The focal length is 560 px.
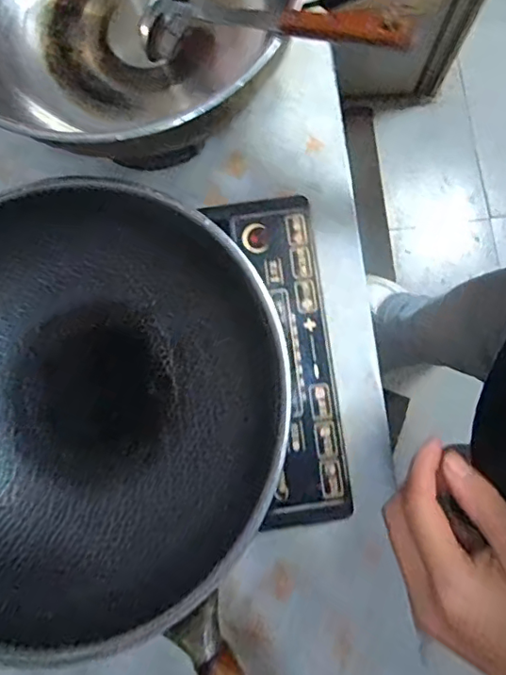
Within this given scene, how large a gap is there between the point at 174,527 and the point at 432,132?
43.18 inches

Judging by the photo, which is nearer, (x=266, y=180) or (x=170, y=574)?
(x=170, y=574)

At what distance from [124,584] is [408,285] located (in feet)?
3.231

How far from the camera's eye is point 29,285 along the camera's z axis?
51.9 cm

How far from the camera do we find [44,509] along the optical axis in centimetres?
51.6

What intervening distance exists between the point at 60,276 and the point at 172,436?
0.174 meters

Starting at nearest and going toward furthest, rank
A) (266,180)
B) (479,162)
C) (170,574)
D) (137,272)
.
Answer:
(170,574)
(137,272)
(266,180)
(479,162)

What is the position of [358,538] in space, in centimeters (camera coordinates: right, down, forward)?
(10.0, 16.9, 56.1)

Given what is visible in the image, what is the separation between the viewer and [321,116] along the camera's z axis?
21.83 inches

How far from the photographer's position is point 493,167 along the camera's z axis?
1.232 m

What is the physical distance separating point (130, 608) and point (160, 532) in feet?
0.167

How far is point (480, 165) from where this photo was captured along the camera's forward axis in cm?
123.4

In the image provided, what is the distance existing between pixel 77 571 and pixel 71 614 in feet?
0.090

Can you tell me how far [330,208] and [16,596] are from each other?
41.6 centimetres

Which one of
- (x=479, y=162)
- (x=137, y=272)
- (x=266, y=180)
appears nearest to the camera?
(x=137, y=272)

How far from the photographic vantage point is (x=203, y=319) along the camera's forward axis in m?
0.518

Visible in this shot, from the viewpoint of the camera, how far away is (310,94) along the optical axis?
0.547m

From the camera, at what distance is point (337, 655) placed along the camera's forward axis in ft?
1.914

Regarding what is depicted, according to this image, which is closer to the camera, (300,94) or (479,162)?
(300,94)

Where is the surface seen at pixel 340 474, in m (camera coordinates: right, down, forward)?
(0.078, 0.106, 0.515)

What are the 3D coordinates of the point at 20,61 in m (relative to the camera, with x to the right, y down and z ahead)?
(-0.212, -0.255, 0.475)

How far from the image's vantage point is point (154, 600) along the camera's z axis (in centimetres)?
45.9

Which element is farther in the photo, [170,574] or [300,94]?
[300,94]
